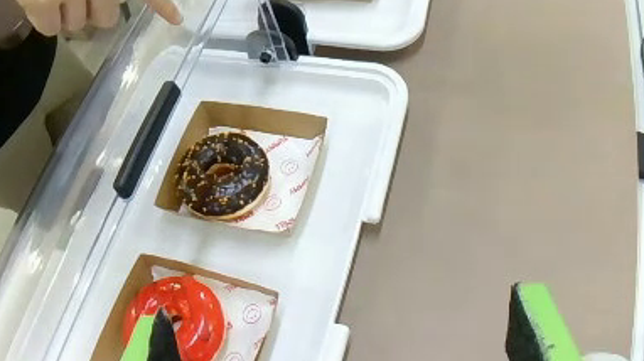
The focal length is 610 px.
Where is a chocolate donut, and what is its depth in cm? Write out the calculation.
Location: (223, 174)
Edges: (177, 175), (268, 175)
Size in the image = 268 - 177 = 91 px
Physical size ≈ 9.0 cm
Depth = focal length · physical size / size in the image = 610 · 9.0 / 91 = 60.3 cm
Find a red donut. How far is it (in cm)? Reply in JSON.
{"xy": [193, 306], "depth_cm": 50.5}
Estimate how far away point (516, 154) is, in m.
0.571
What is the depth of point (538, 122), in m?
0.587
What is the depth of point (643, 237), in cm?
63.7
